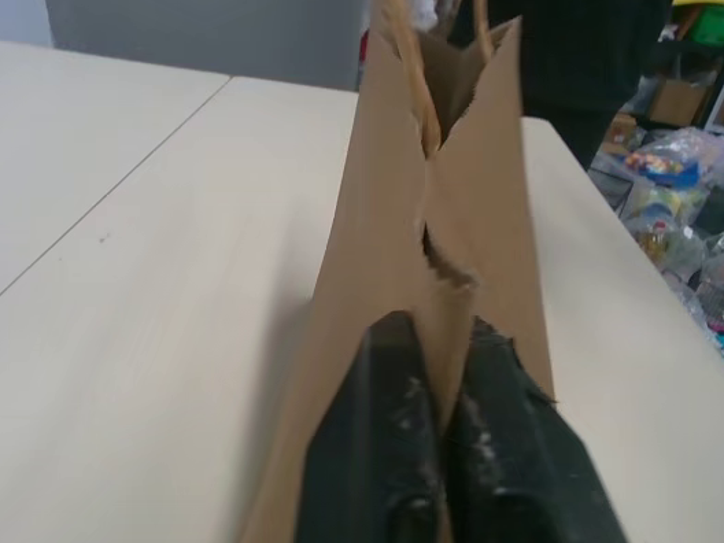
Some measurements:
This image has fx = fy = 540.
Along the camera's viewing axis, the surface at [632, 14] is 86.8cm out.
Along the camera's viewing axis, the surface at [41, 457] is 19.8cm out.
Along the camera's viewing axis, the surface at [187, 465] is 20.5cm out.
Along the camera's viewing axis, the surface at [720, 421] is 25.7cm out.
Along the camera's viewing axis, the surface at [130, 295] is 27.7cm out.
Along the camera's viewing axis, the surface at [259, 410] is 23.0cm out.
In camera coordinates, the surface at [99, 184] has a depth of 37.2cm.
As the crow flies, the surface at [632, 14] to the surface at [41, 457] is 99.9cm.
